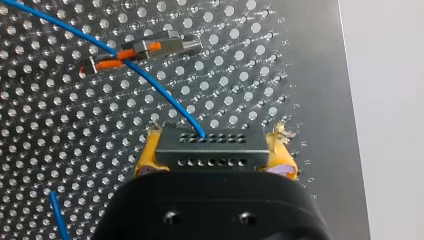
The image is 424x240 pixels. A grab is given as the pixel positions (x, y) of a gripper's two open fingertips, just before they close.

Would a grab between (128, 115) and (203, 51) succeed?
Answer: No

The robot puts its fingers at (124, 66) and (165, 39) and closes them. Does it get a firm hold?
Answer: No

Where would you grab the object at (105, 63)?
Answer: [[128, 26], [162, 83]]

